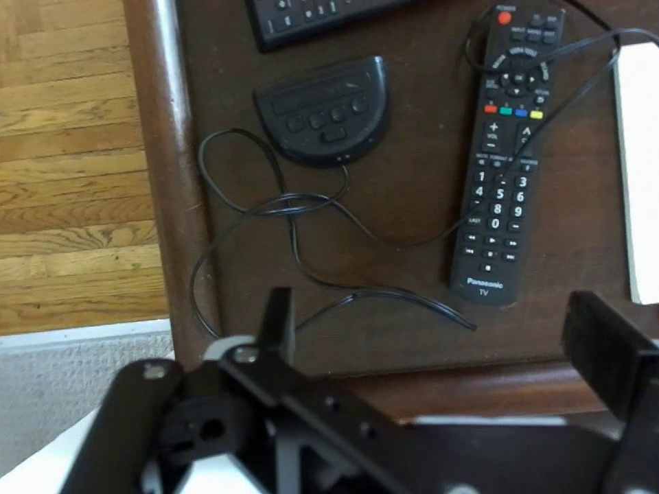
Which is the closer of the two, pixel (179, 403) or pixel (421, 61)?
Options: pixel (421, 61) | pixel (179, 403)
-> pixel (179, 403)
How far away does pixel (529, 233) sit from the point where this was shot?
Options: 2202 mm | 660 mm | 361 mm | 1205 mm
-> 361 mm
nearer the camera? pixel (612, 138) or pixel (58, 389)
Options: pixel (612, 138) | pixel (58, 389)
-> pixel (612, 138)
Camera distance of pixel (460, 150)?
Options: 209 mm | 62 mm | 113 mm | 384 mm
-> 384 mm
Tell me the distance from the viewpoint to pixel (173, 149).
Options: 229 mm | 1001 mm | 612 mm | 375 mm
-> 375 mm
